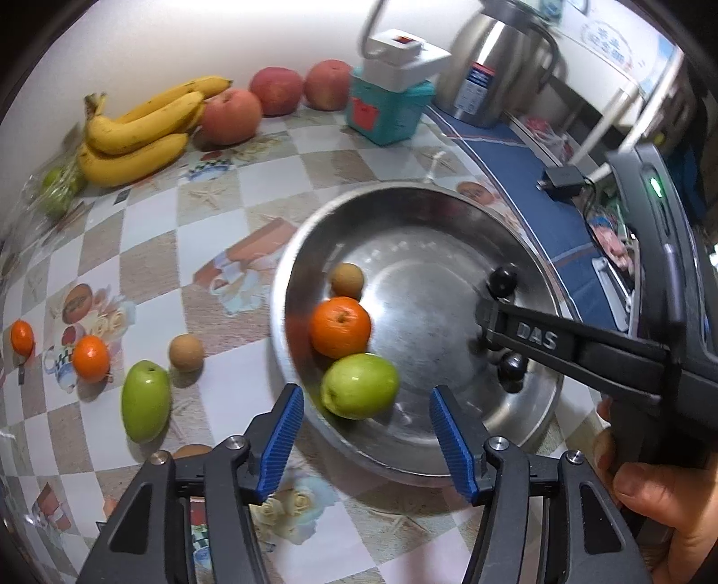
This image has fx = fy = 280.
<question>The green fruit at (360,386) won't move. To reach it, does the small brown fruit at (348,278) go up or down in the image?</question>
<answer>Down</answer>
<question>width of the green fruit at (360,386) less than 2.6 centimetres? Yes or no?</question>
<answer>No</answer>
